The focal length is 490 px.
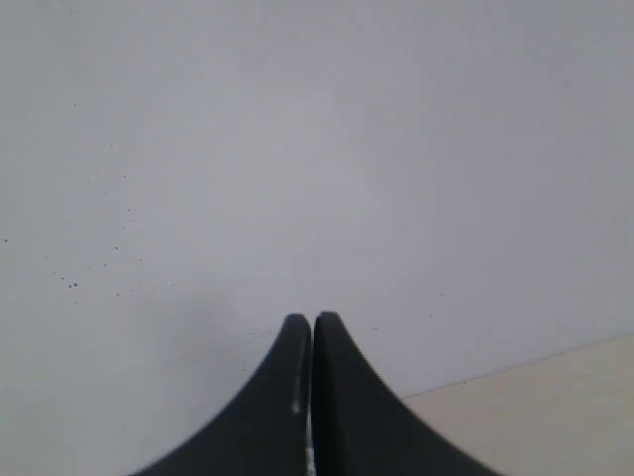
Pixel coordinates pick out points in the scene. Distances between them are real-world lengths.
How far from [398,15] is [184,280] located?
415 mm

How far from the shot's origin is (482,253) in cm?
59.9

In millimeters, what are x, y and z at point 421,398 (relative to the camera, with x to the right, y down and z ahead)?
(145, 246, 672)

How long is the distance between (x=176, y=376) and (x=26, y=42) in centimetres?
45.7

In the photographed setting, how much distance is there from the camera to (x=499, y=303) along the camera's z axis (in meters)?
0.61

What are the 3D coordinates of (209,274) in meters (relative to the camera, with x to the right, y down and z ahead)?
(-0.137, 0.072, 0.630)

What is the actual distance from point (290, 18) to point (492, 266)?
1.247ft

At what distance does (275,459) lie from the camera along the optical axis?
6.1 cm

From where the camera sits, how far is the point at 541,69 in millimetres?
563

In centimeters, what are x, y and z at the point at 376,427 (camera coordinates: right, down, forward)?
(0.9, 3.0, 7.0)

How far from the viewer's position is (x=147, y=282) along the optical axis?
64.5 cm

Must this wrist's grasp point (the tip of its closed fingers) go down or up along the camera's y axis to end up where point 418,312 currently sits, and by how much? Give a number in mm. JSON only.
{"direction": "down", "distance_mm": 87}

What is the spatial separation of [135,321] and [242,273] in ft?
0.55

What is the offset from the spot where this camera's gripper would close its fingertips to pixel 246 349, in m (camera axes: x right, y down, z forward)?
(-0.091, 0.141, 0.525)

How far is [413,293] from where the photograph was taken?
0.61 meters

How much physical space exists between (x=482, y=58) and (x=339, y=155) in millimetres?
197

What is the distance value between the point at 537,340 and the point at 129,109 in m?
0.58

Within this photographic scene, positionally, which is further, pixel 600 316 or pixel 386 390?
pixel 600 316

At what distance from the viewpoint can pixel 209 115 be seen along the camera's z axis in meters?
0.59

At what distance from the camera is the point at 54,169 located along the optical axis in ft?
2.03

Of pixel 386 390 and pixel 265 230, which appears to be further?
pixel 265 230

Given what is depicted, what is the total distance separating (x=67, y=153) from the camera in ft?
2.01

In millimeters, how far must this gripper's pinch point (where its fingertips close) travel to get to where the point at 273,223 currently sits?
489

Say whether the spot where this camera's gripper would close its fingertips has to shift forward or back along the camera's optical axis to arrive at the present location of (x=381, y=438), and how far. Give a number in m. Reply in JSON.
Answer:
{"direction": "back", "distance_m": 0.053}
